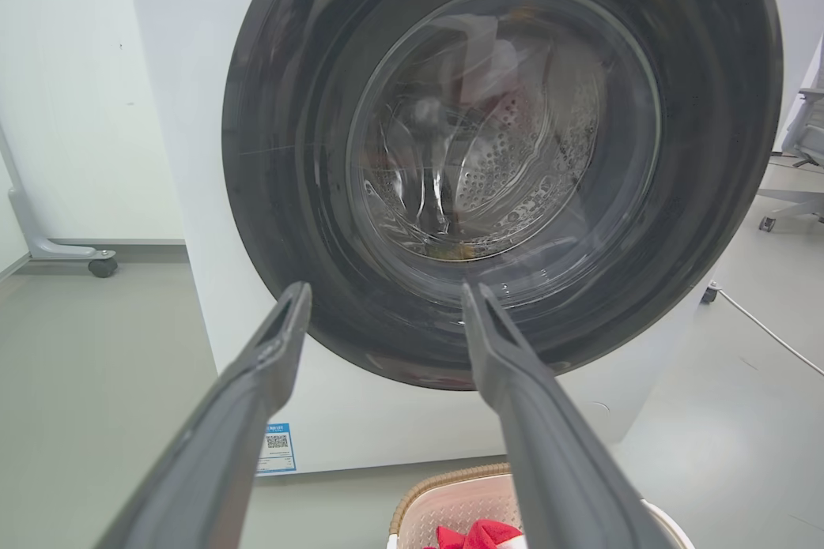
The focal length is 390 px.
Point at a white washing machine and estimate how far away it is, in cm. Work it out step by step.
Pixel: (436, 133)
Edges: (185, 227), (736, 227)
Span in the image = 736 - 185 = 551 px
Physical span: about 53.2 cm
Distance from the camera = focal length * physical span / span in the image = 390 * 53.2 / 551 = 37.7 cm
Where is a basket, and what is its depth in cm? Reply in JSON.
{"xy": [462, 496], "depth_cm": 47.7}
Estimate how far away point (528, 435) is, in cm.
6.6
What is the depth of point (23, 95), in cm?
75.6
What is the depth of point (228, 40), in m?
0.277
